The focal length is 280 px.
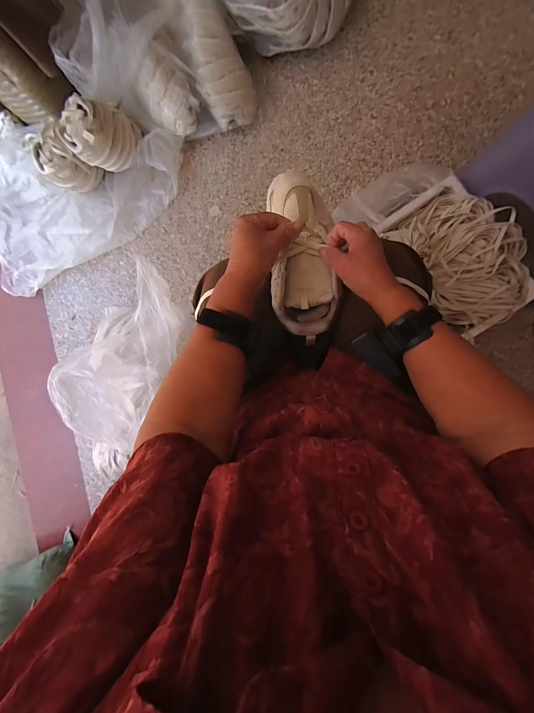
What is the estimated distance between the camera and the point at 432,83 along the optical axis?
29.86 inches

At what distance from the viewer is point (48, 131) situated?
0.706 metres

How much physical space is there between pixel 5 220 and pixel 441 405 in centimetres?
127.3

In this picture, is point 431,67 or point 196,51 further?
point 431,67

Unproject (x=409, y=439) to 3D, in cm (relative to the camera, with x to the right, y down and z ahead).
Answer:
(14.3, 8.2, 28.0)

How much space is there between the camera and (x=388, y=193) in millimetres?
656

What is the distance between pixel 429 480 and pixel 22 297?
1.173m

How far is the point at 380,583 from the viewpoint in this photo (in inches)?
6.65

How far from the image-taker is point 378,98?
77.1 centimetres

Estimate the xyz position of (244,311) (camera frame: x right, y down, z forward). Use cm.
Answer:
(-2.8, -5.5, 32.6)

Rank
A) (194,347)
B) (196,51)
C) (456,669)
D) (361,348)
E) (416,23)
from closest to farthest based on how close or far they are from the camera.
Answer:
(456,669), (194,347), (361,348), (196,51), (416,23)

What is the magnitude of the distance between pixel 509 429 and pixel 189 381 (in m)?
0.305

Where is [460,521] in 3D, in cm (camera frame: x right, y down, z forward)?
(12.7, 10.7, 18.6)

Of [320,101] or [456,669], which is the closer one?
[456,669]

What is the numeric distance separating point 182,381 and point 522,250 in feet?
2.436

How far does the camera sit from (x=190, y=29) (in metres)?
0.667

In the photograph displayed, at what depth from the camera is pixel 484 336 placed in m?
0.760

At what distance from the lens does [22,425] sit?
37.34 inches

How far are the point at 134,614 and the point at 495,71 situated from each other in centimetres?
132.7

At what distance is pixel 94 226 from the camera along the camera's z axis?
86.1 cm

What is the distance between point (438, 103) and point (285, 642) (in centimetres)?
116.9

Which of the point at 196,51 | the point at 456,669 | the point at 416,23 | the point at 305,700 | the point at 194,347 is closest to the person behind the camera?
the point at 305,700

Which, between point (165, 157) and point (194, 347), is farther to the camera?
point (165, 157)
